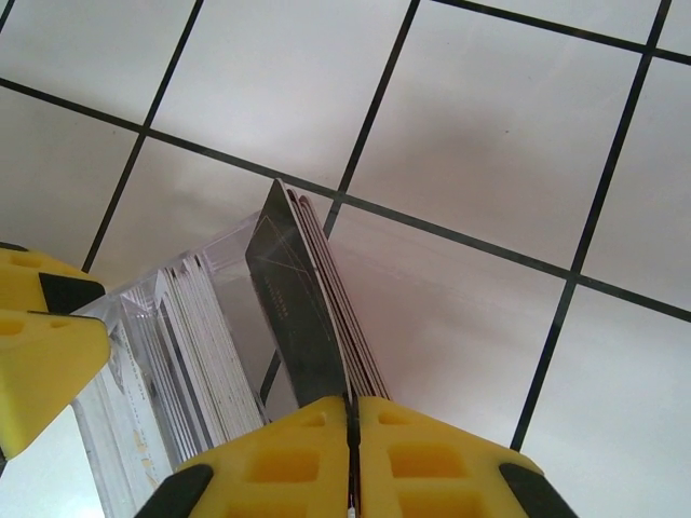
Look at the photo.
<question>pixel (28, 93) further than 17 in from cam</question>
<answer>no</answer>
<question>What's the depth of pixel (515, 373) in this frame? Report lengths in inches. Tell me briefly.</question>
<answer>Roughly 6.6 in from the viewpoint.</answer>
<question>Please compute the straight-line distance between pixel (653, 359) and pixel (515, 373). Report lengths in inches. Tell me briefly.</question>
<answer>The distance is about 2.0 in.</answer>
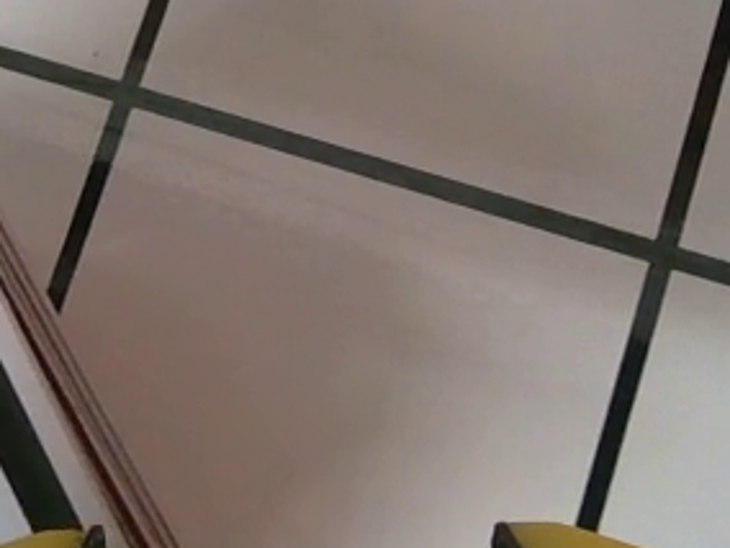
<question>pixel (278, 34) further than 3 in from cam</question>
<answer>yes</answer>
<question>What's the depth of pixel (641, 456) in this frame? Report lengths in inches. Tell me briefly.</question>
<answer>Roughly 6.9 in from the viewpoint.</answer>
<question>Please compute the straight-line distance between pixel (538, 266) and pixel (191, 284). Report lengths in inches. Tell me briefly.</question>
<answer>The distance is about 2.4 in.</answer>
